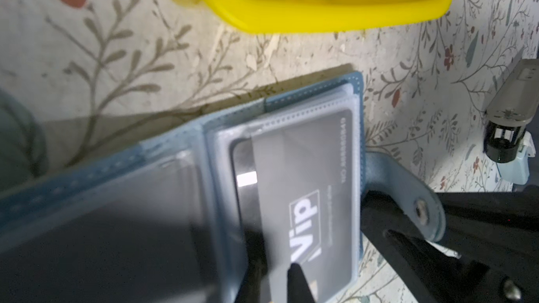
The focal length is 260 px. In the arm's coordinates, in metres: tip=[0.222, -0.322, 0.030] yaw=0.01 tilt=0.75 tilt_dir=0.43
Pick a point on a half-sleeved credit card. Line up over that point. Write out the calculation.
Half-sleeved credit card: at (307, 177)
Where the gripper would land: (270, 277)
Gap right in the image ≈ 0.017 m
Gap up in the image ≈ 0.032 m
Image right, in the arm's axes = (cos(yaw), sin(yaw)) = (cos(0.01), sin(0.01)) = (1.000, 0.010)
Image up, in the arm's axes = (-sin(yaw), cos(yaw)) = (-0.010, 1.000)
Move = gap right × image right + gap up × image up = 0.017 × (1.000, 0.010) + 0.032 × (-0.010, 1.000) = (0.017, 0.032) m
Goal = tip + move = (0.222, -0.322) + (0.017, 0.032) = (0.239, -0.290) m
Length of the move = √(0.017² + 0.032²) = 0.036 m
Lined up before moving (within 0.02 m)? 0.036 ≥ 0.02, so no
